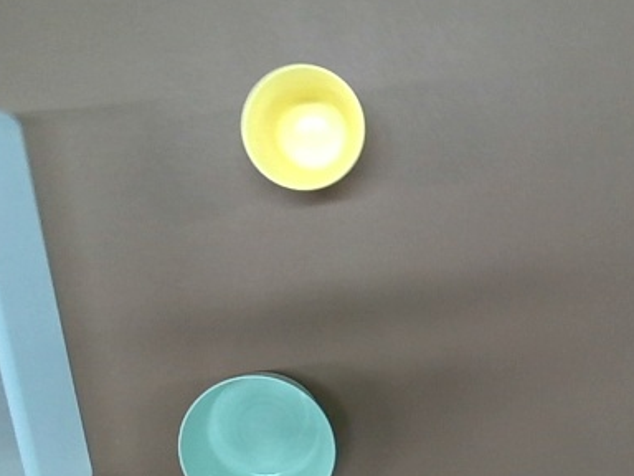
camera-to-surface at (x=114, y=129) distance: 50 centimetres
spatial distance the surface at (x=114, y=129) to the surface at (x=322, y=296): 20 centimetres
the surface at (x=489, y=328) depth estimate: 50 centimetres
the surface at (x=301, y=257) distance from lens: 50 centimetres
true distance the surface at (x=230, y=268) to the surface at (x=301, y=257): 6 centimetres
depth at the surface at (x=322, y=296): 50 centimetres
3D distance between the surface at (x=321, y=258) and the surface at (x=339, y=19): 17 centimetres
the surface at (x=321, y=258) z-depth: 50 centimetres
